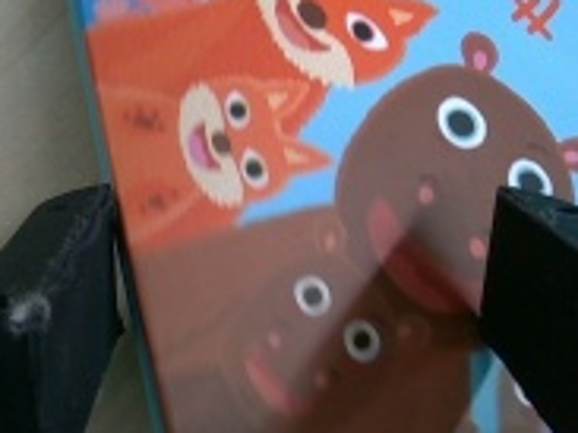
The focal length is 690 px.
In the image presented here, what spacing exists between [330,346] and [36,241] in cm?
4.7

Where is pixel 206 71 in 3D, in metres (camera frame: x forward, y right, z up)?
(0.109, -0.013, 0.023)

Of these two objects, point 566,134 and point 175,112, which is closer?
point 175,112

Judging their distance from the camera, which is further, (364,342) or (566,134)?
(566,134)

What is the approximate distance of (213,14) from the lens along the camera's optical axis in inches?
4.49

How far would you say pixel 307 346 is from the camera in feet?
0.34

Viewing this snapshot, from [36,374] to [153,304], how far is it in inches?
1.12

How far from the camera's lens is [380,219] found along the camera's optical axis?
0.386ft

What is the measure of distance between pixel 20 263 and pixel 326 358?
0.05m

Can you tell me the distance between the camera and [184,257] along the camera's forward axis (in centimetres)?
9.7

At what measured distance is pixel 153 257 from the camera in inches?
3.77

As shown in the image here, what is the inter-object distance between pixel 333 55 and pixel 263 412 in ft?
0.21

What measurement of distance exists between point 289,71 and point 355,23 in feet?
0.07

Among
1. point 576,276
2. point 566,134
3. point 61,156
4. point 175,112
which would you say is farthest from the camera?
point 566,134

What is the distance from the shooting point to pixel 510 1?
0.16 meters

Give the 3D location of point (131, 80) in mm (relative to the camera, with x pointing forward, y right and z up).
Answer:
(102, -24, 21)

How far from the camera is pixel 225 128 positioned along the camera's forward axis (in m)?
0.11

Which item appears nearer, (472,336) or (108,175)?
(108,175)

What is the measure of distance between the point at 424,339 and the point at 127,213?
0.172ft

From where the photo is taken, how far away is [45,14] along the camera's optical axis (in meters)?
0.13

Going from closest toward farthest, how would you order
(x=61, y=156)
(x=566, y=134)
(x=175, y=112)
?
1. (x=175, y=112)
2. (x=61, y=156)
3. (x=566, y=134)

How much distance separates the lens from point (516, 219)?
97mm

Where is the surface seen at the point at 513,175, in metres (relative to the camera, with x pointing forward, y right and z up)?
(0.139, 0.044, 0.008)
